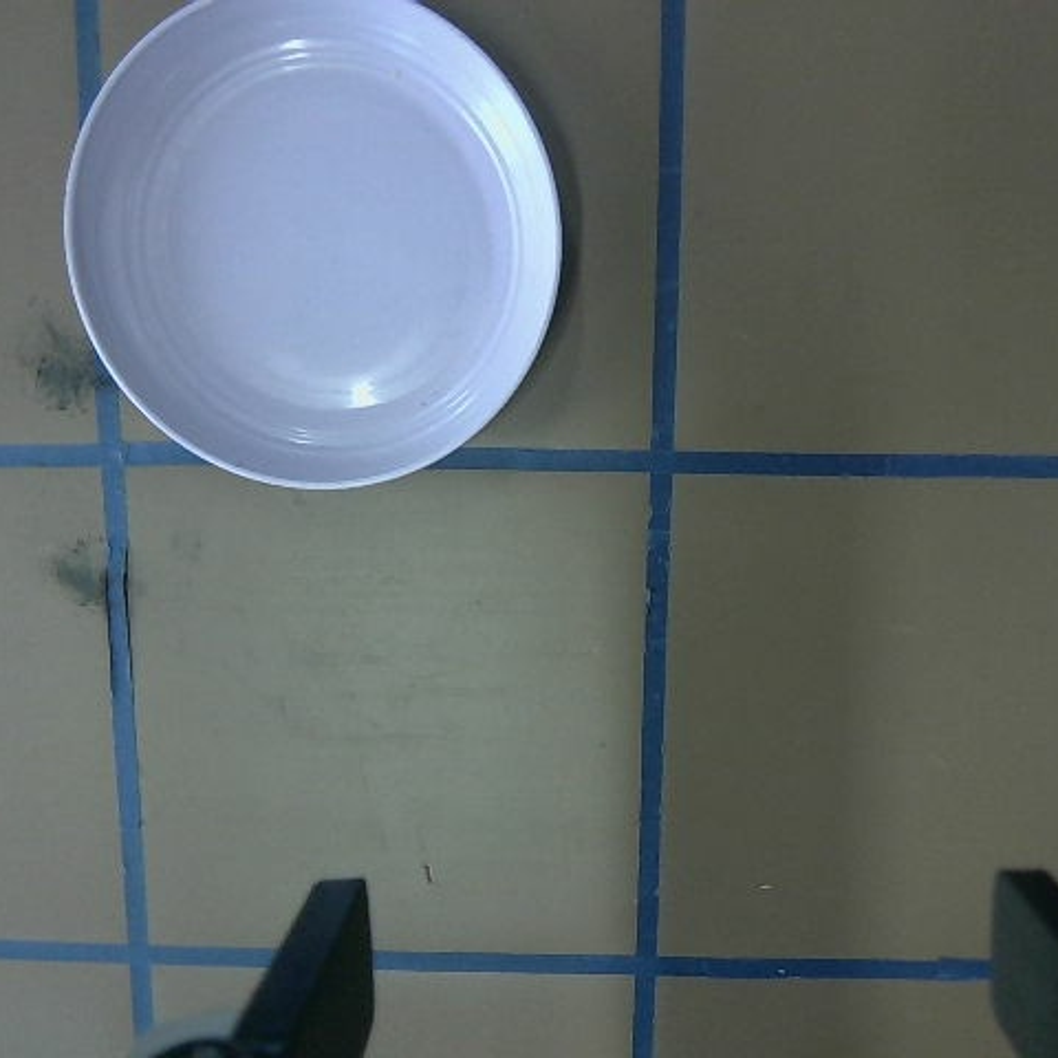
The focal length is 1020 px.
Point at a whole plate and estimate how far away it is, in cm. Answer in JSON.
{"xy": [311, 208], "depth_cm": 42.4}
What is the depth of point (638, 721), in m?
0.460
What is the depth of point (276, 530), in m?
0.448
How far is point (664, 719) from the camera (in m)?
0.460
